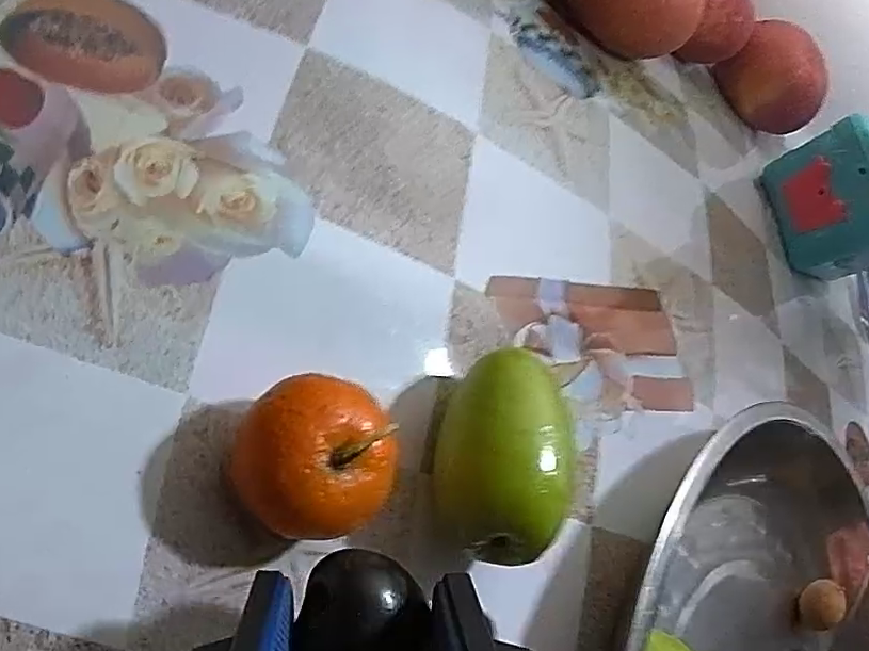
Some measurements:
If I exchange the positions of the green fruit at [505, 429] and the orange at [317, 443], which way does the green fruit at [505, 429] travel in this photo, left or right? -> left
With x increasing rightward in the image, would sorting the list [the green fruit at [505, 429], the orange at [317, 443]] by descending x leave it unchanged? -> yes
